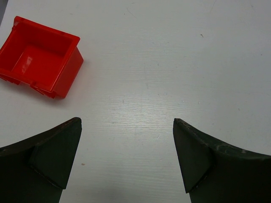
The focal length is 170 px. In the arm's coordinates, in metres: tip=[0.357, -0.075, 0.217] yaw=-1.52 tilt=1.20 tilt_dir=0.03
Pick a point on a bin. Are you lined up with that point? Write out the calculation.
Bin: at (40, 57)
Where the gripper would land if it went straight down: (125, 141)
Error right in the picture ≈ -0.203 m
Error up in the picture ≈ 0.194 m
Picture right, in the arm's axes = (cos(yaw), sin(yaw)) = (cos(-1.52), sin(-1.52)) = (0.051, -0.999)
Picture up, in the arm's axes = (-sin(yaw), cos(yaw)) = (0.999, 0.051)
Move = error right × picture right + error up × picture up = -0.203 × (0.051, -0.999) + 0.194 × (0.999, 0.051) = (0.183, 0.213) m
New position = tip + move = (0.357, -0.075) + (0.183, 0.213) = (0.540, 0.138) m
Distance to move = √(0.183² + 0.213²) = 0.281 m
Lined up (within 0.02 m)? 0.281 ≥ 0.02, so no
